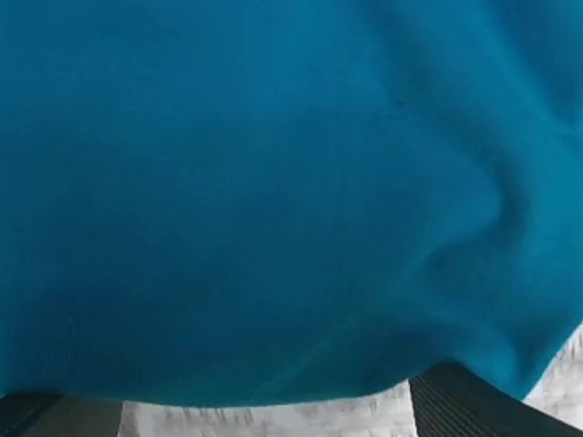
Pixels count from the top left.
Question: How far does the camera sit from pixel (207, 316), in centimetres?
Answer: 12.8 centimetres

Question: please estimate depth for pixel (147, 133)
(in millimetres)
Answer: 116 millimetres

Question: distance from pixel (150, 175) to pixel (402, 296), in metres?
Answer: 0.054 metres

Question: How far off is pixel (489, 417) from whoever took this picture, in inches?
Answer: 3.8 inches

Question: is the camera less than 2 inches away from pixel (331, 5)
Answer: Nope

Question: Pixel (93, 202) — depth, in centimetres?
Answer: 11.9 centimetres

